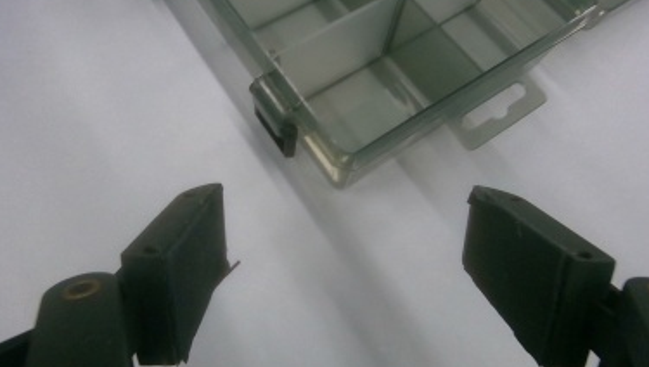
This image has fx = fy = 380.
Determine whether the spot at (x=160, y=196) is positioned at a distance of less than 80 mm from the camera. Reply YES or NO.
NO.

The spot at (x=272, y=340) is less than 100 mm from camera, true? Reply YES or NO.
NO.

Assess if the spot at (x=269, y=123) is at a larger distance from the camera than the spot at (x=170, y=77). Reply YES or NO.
NO.

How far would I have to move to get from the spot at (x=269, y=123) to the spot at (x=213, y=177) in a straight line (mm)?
Approx. 38 mm.

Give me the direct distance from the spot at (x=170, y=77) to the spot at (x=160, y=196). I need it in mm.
Approx. 61 mm.

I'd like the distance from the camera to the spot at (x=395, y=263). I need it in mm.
Approx. 157 mm.

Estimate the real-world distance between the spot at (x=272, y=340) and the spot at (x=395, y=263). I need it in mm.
Approx. 58 mm.

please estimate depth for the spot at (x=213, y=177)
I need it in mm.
Approx. 165 mm.

